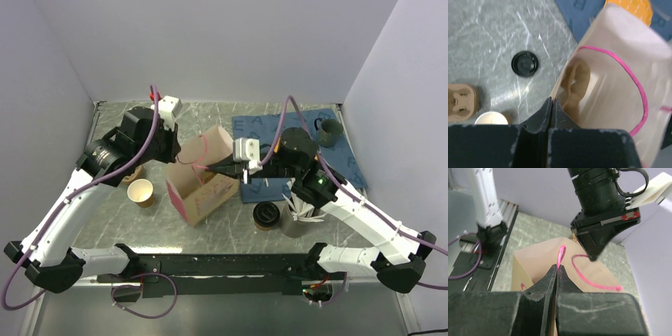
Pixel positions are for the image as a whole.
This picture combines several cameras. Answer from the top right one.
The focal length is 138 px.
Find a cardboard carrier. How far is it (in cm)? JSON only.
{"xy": [460, 101], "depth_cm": 41.9}
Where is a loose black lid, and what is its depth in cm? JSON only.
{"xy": [525, 63], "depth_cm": 46.5}
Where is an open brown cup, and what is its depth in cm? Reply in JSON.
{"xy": [491, 119], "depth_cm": 39.5}
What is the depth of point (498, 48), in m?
0.468
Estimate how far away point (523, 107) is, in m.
0.459
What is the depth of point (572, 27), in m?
0.497
